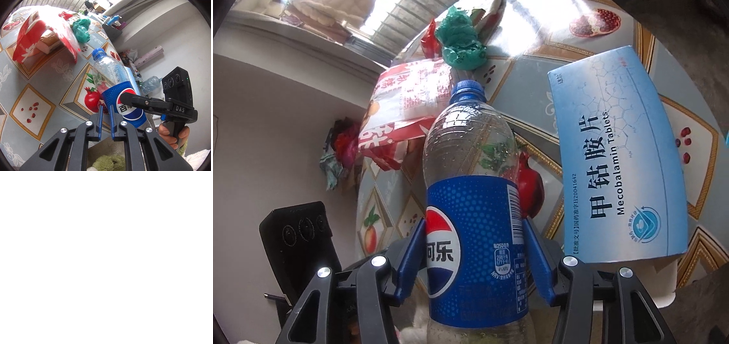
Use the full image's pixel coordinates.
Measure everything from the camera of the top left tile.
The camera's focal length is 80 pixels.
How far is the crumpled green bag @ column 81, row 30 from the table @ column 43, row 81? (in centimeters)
approximately 16.2 centimeters

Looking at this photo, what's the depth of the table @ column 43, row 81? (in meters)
approximately 0.114 meters

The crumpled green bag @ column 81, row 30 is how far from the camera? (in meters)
approximately 0.172 meters

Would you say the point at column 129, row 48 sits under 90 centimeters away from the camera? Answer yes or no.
no

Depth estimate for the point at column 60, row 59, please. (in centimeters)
approximately 15.1 centimeters

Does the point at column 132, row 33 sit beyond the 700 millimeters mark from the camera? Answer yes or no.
yes

